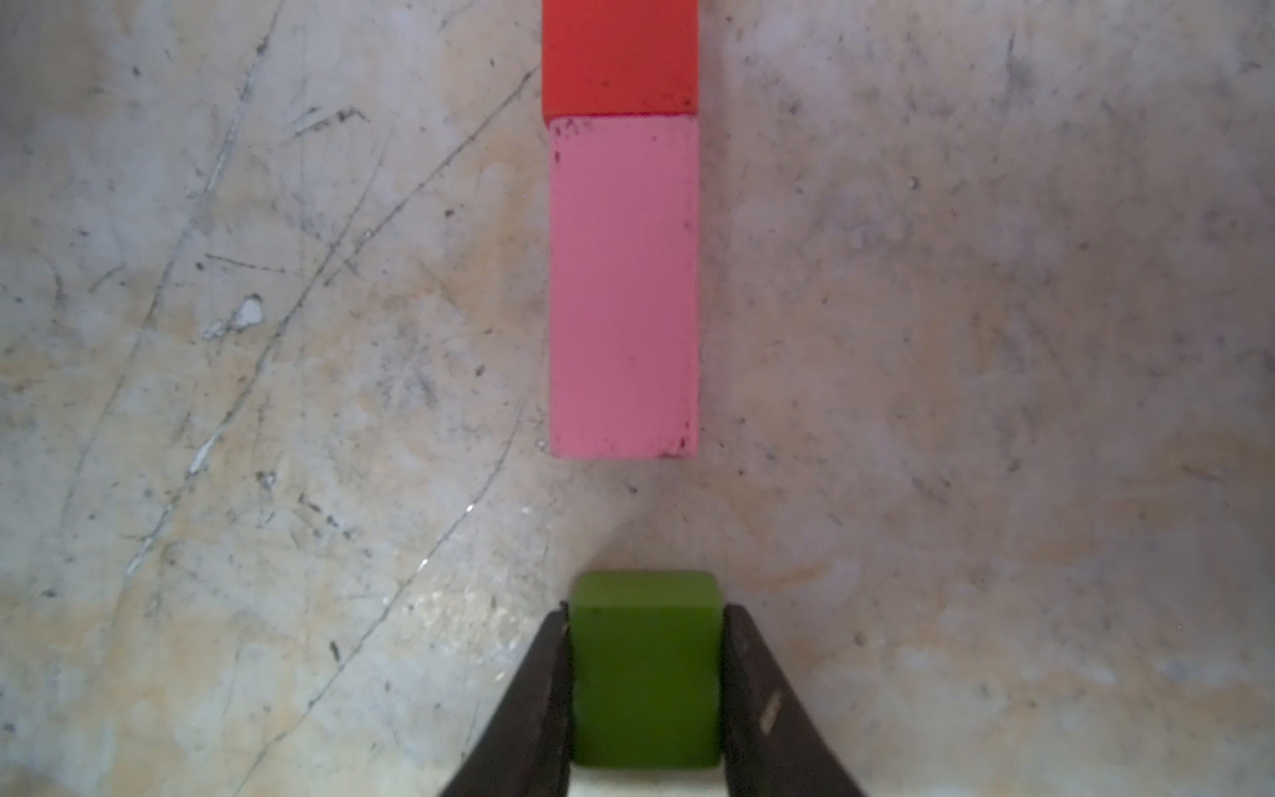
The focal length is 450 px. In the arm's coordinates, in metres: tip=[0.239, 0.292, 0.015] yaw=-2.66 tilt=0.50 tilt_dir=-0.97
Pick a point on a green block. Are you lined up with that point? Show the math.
Green block: pixel (644, 618)
Spot straight below the gripper: (642, 648)
Offset right in the image: about 0.002 m
Offset up in the image: about 0.009 m
Image right, in the arm's axes = (cos(yaw), sin(yaw)) = (cos(-2.66), sin(-2.66)) = (-0.886, -0.463)
Image up, in the arm's axes = (-sin(yaw), cos(yaw)) = (0.463, -0.886)
Move = offset right * image right + offset up * image up = 0.002 * (-0.886, -0.463) + 0.009 * (0.463, -0.886) = (0.002, -0.009) m
Target = tip + move = (0.239, 0.292) + (0.002, -0.009) = (0.241, 0.283) m
Distance to move = sqrt(0.002^2 + (-0.009)^2) = 0.009 m
Lined up (within 0.02 m)? 0.009 < 0.02, so yes
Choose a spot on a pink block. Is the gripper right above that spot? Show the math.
Pink block: pixel (626, 161)
Spot straight below the gripper: (642, 648)
Offset right in the image: about -0.003 m
Offset up in the image: about 0.092 m
Image right, in the arm's axes = (cos(yaw), sin(yaw)) = (cos(-2.66), sin(-2.66)) = (-0.886, -0.463)
Image up, in the arm's axes = (-sin(yaw), cos(yaw)) = (0.463, -0.886)
Move = offset right * image right + offset up * image up = -0.003 * (-0.886, -0.463) + 0.092 * (0.463, -0.886) = (0.045, -0.080) m
Target = tip + move = (0.239, 0.292) + (0.045, -0.080) = (0.284, 0.212) m
Distance to move = sqrt(0.045^2 + (-0.080)^2) = 0.092 m
Lined up (within 0.02 m)? 0.092 >= 0.02, so no
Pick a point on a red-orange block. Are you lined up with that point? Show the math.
Red-orange block: pixel (621, 48)
Spot straight below the gripper: (642, 648)
Offset right in the image: about -0.003 m
Offset up in the image: about 0.111 m
Image right, in the arm's axes = (cos(yaw), sin(yaw)) = (cos(-2.66), sin(-2.66)) = (-0.886, -0.463)
Image up, in the arm's axes = (-sin(yaw), cos(yaw)) = (0.463, -0.886)
Move = offset right * image right + offset up * image up = -0.003 * (-0.886, -0.463) + 0.111 * (0.463, -0.886) = (0.054, -0.097) m
Target = tip + move = (0.239, 0.292) + (0.054, -0.097) = (0.293, 0.195) m
Distance to move = sqrt(0.054^2 + (-0.097)^2) = 0.111 m
Lined up (within 0.02 m)? 0.111 >= 0.02, so no
